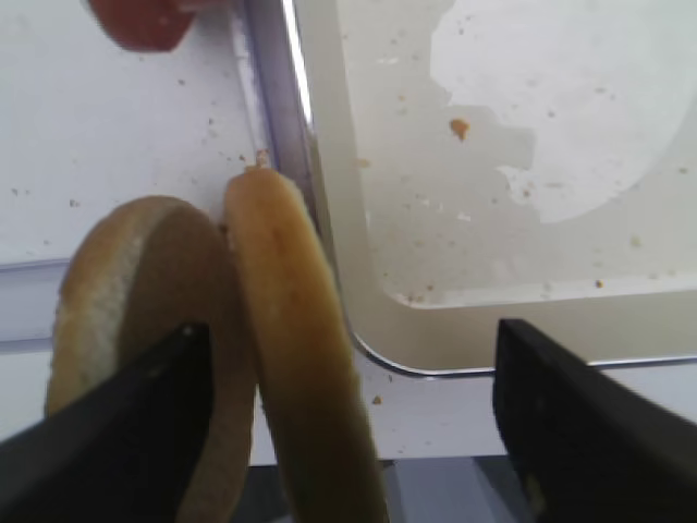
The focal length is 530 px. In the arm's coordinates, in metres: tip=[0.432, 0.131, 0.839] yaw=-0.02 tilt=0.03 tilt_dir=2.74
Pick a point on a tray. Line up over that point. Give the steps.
Tray: pixel (361, 272)
Where the gripper would land: (354, 359)
Gap right in the picture: about 0.001 m
Gap up in the picture: about -0.005 m, ignoring height (the point only appears above the landing spot because of the viewpoint)
Picture right, in the arm's axes = (cos(yaw), sin(yaw)) = (cos(-0.02), sin(-0.02)) = (1.000, -0.020)
Picture up, in the arm's axes = (-sin(yaw), cos(yaw)) = (0.020, 1.000)
Move = gap right * picture right + gap up * picture up = 0.001 * (1.000, -0.020) + (-0.005) * (0.020, 1.000) = (0.001, -0.005) m
New position = tip + move = (0.432, 0.131) + (0.001, -0.005) = (0.433, 0.126) m
Distance to move = sqrt(0.001^2 + (-0.005)^2) = 0.005 m
Already lined up (within 0.02 m)? 0.005 < 0.02, so yes
